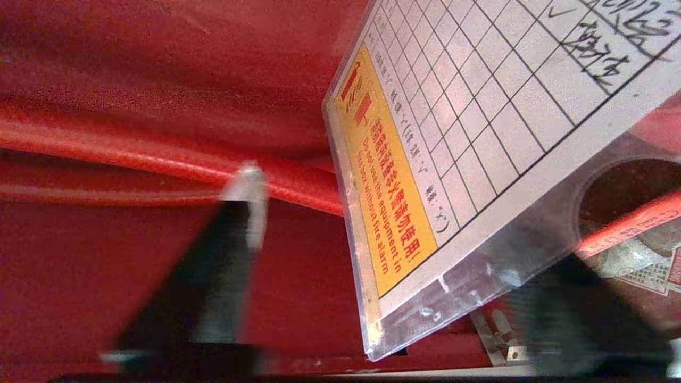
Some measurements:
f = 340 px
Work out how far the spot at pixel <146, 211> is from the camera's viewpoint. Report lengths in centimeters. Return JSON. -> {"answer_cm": 22.7}
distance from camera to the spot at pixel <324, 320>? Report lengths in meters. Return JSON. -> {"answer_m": 0.236}
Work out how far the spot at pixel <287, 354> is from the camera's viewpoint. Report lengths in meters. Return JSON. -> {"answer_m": 0.215}
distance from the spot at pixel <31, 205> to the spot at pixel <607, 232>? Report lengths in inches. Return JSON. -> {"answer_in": 12.1}
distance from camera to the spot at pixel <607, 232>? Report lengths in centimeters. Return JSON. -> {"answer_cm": 15.7}
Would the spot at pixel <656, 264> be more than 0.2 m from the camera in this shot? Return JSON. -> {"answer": true}
